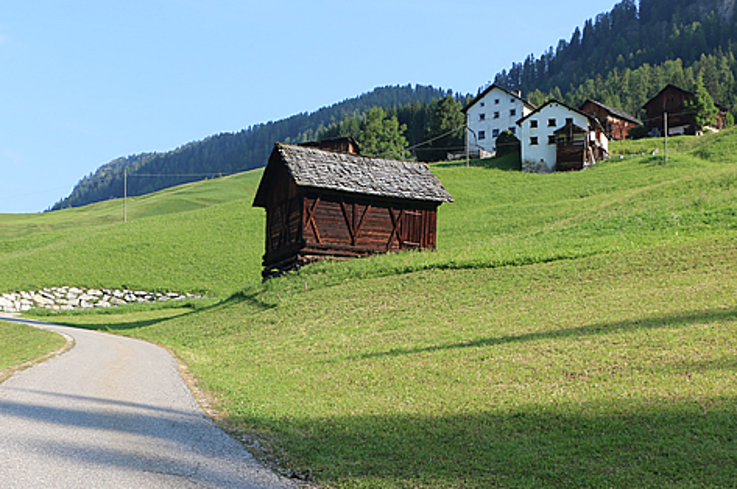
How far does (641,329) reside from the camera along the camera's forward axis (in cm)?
1933

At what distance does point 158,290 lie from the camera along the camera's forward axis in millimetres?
55429

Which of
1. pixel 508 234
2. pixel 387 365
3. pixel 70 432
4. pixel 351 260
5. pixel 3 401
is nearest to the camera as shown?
pixel 70 432

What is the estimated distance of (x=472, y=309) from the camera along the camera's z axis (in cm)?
2667

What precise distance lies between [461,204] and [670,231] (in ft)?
129

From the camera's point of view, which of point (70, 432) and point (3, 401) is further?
point (3, 401)

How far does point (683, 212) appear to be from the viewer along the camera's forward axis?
4242 cm

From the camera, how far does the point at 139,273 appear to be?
193 feet

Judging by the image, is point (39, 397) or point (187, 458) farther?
point (39, 397)

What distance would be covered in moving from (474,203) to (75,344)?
5228 cm

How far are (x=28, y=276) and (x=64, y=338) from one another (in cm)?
2896

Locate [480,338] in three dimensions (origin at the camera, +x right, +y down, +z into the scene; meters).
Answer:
(3.20, 2.69, 21.41)

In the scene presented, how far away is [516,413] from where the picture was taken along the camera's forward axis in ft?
45.1

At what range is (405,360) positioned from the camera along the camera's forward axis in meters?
19.9

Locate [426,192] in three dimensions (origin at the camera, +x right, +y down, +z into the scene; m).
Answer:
(3.64, -3.31, 47.21)

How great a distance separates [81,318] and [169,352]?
2277cm

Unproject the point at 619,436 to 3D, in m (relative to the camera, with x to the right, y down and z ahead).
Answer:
(3.96, 3.03, 11.86)

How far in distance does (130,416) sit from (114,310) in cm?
3796

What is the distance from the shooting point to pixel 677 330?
733 inches

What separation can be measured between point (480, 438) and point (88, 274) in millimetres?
51824

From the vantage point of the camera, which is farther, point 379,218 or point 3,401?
point 379,218

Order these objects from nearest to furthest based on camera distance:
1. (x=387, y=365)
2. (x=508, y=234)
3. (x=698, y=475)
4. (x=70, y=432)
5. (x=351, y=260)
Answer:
(x=698, y=475) → (x=70, y=432) → (x=387, y=365) → (x=351, y=260) → (x=508, y=234)

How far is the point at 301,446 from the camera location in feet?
41.9
